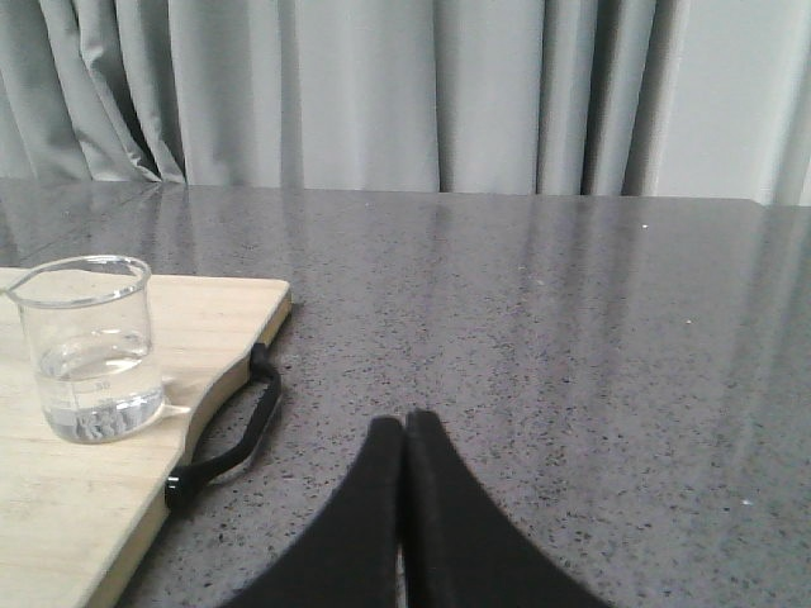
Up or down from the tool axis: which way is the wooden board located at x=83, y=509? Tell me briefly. The gripper should go down.
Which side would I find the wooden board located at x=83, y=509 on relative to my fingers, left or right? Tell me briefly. I'd say left.
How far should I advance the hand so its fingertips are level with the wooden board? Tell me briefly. Approximately 7.3 centimeters.
